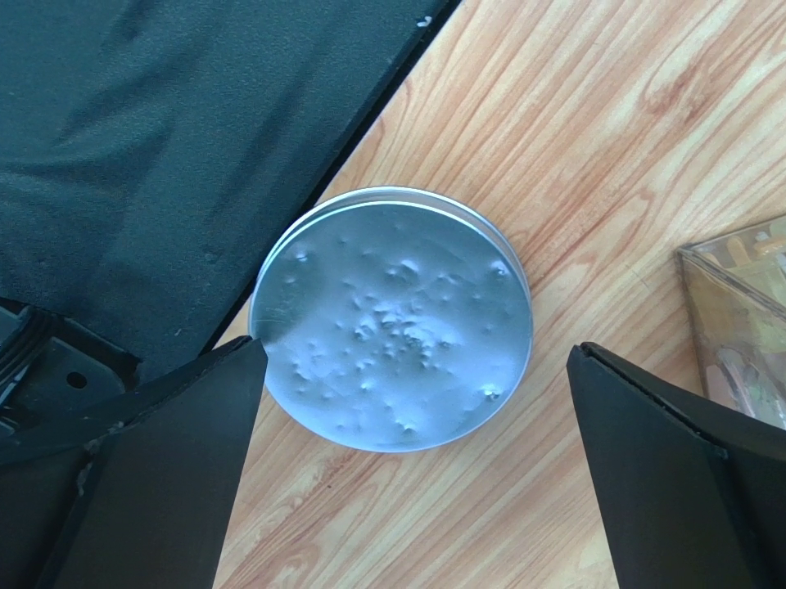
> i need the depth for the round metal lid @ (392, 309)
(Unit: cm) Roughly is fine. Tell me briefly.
The camera is 14 cm from the round metal lid @ (392, 309).
